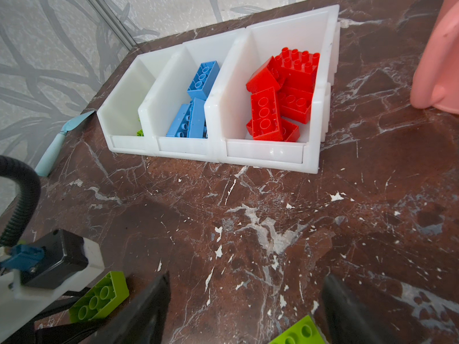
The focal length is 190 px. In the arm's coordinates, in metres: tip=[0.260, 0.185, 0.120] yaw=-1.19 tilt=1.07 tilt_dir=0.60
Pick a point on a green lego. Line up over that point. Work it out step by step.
Green lego: pixel (108, 294)
Spot straight below the gripper: (285, 293)
Error right in the image ~ -0.204 m
Error up in the image ~ 0.003 m
Image right, in the arm's axes = (cos(yaw), sin(yaw)) = (cos(-1.19), sin(-1.19)) = (0.372, -0.928)
Image up, in the arm's axes = (-sin(yaw), cos(yaw)) = (0.928, 0.372)
Move = error right * image right + error up * image up = -0.204 * (0.372, -0.928) + 0.003 * (0.928, 0.372) = (-0.073, 0.190) m
New position = tip + move = (0.260, 0.185) + (-0.073, 0.190) = (0.187, 0.375) m
Distance to move = sqrt((-0.073)**2 + 0.190**2) = 0.204 m
Lined up before moving (within 0.02 m)? 0.204 >= 0.02, so no
